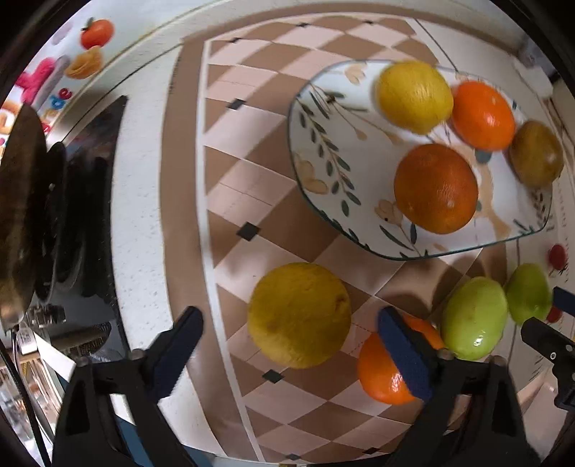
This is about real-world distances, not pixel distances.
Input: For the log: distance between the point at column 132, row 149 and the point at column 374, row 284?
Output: 281 millimetres
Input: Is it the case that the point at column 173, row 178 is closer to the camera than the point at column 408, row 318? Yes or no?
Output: No
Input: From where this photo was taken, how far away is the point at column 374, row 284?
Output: 149 millimetres
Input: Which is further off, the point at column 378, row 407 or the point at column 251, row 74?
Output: The point at column 251, row 74
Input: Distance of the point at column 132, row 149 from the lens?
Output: 188 millimetres
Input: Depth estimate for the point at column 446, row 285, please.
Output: 139 millimetres
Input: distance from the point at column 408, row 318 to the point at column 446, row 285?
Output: 47 millimetres
